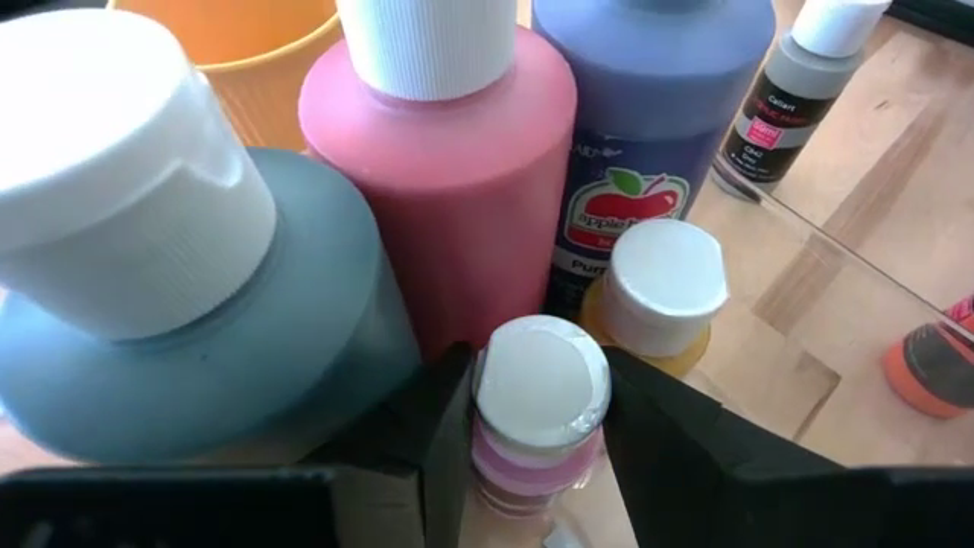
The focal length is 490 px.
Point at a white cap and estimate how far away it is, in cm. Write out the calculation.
Position in the image: (541, 382)
Endpoints: (532, 448), (558, 318)
Size in the image = √((558 − 532)² + (448 − 318)²) = 133 px
Physical size ≈ 2.5 cm
Depth = focal length × physical size / size in the image = 490 × 2.5 / 133 = 9.2 cm
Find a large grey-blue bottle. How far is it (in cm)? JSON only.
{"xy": [200, 335], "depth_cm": 5.5}
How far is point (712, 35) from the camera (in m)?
0.090
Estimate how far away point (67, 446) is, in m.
0.053
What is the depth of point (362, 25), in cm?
6.8
